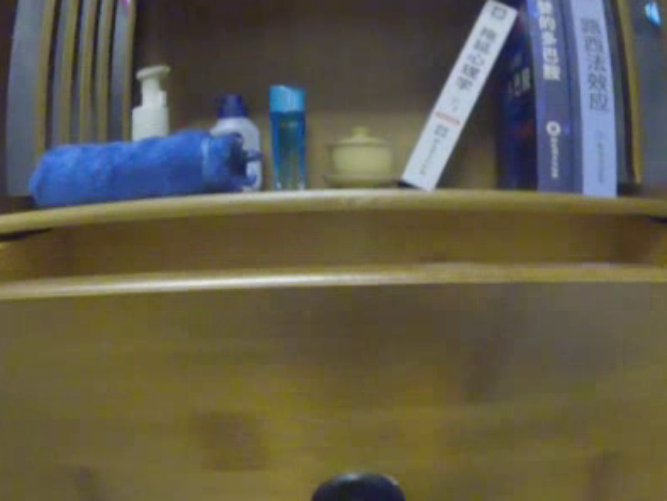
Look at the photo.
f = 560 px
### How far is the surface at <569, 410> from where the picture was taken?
131 millimeters or so.

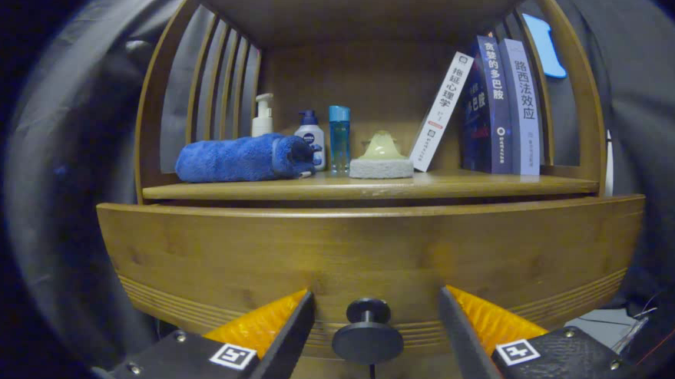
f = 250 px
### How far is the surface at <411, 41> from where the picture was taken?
500 millimeters or so.

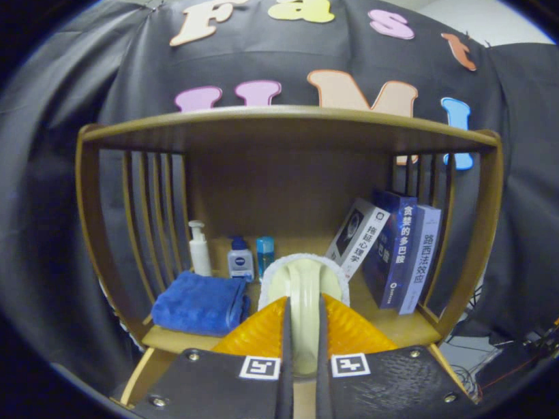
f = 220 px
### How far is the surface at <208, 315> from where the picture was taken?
317 millimeters or so.

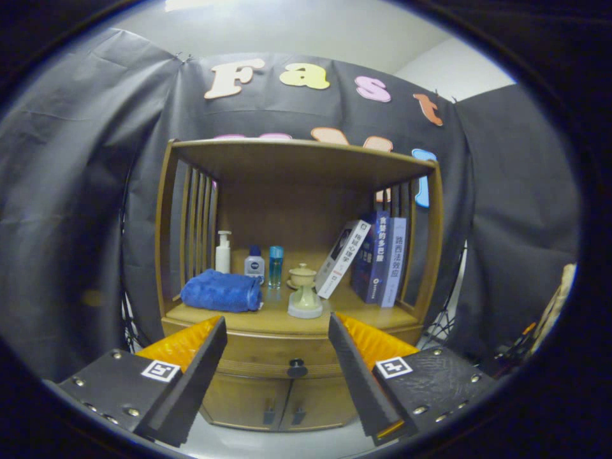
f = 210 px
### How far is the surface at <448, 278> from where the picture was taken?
891 millimeters or so.

